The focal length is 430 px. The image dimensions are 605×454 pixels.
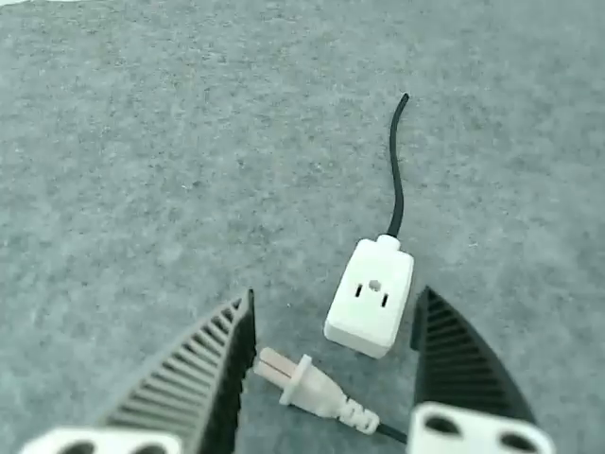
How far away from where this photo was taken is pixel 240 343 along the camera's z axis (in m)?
0.109

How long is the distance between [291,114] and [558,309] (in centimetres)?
16.6

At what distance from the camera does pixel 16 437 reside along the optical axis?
0.516 feet

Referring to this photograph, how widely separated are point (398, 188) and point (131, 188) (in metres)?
0.132

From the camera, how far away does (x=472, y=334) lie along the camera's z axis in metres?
0.104

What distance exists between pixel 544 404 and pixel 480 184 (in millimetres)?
109

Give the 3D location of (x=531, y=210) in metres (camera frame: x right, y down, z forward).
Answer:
(0.126, -0.007, 0.228)

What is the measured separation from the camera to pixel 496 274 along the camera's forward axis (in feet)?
0.688

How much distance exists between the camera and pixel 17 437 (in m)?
0.157

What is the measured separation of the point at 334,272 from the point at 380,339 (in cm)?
4.3

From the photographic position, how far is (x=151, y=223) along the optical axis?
0.198 m

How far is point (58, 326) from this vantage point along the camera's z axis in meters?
0.175

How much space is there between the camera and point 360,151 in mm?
233

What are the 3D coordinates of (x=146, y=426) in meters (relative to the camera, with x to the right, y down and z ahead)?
(-0.027, 0.037, 0.078)

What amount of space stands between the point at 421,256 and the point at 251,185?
0.090 metres

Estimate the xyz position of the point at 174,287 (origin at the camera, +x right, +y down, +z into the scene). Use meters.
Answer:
(-0.052, 0.028, 0.187)

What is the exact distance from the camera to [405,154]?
234 millimetres

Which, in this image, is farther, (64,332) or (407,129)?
(407,129)
